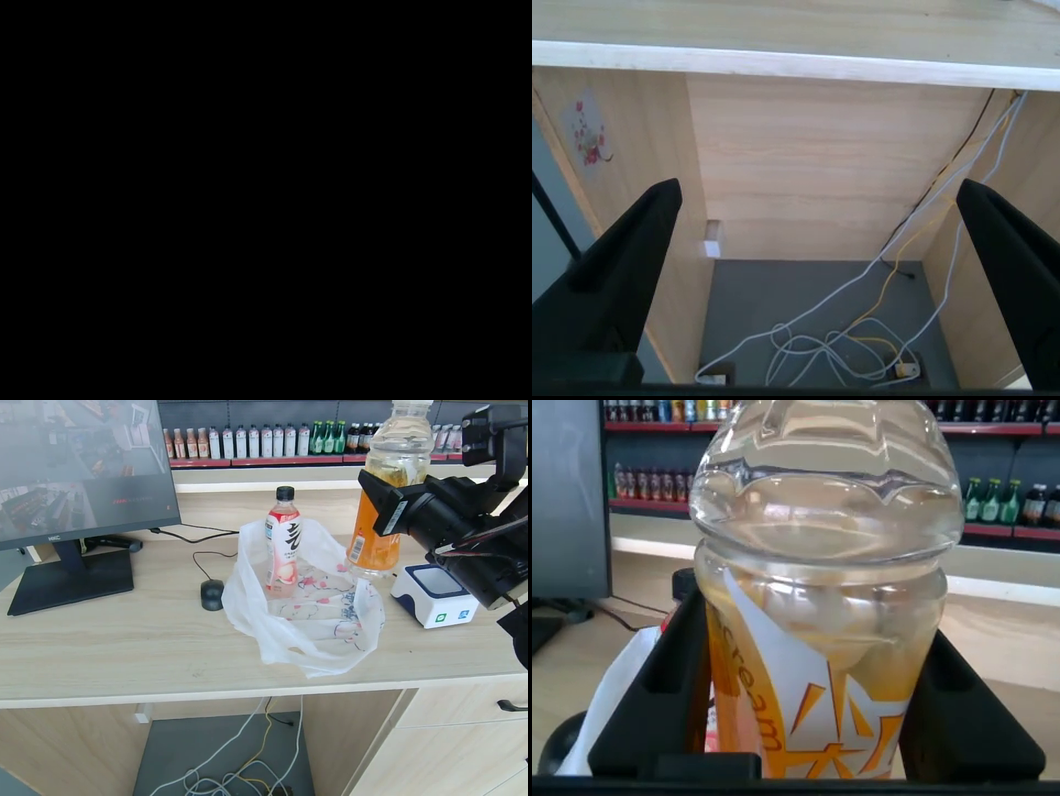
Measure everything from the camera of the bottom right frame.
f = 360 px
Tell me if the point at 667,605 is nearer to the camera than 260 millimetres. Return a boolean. false
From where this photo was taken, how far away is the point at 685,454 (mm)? 1781
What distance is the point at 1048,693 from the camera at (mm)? 499
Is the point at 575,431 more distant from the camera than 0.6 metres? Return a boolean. false
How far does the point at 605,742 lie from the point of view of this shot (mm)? 65
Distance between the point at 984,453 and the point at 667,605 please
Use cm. 161.8
